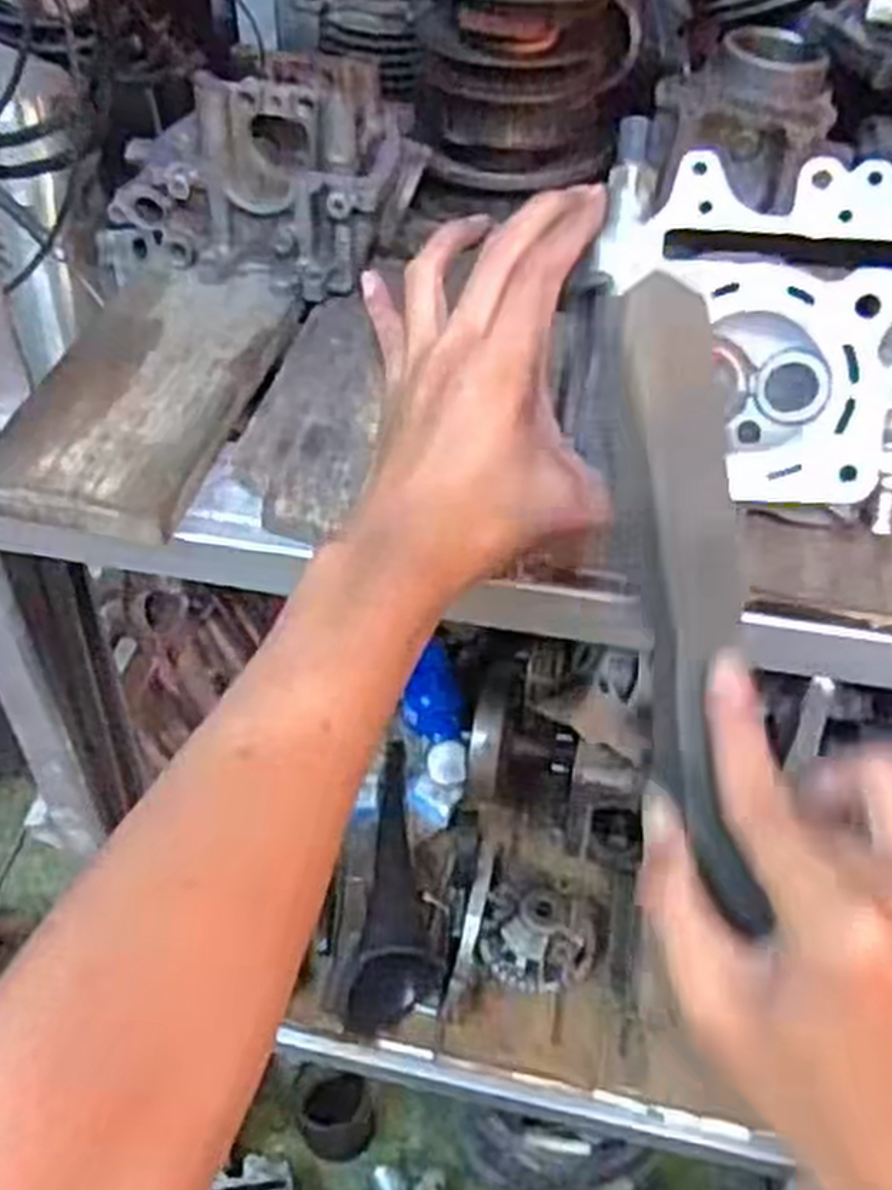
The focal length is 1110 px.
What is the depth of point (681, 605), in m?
0.338
